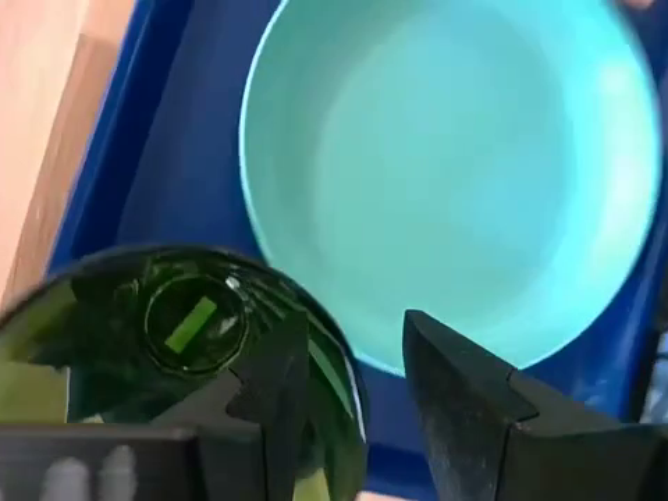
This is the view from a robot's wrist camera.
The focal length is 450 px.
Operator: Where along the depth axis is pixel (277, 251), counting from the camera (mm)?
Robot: 227 mm.
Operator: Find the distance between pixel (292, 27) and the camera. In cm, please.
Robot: 23.0 cm.
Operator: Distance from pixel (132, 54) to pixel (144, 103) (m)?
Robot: 0.024 m.
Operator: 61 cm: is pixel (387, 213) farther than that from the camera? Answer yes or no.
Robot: No.
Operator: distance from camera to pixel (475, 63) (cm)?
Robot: 28.8 cm.
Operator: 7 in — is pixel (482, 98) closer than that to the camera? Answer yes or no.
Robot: No.
